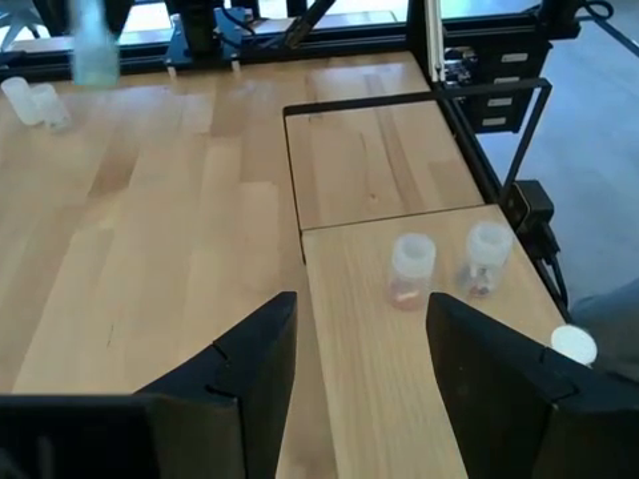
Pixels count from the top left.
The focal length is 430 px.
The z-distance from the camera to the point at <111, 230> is 49.5 centimeters.
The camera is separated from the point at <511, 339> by 7.8 centimeters.
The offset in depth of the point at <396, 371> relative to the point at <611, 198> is -126.4 centimeters.
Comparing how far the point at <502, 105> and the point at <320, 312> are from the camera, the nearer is the point at <320, 312>.
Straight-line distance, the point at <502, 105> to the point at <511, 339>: 84.3 centimeters.
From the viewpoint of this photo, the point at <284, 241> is 47.2 centimeters away.
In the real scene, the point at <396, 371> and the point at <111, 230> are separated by 36.1 centimeters, point to point.
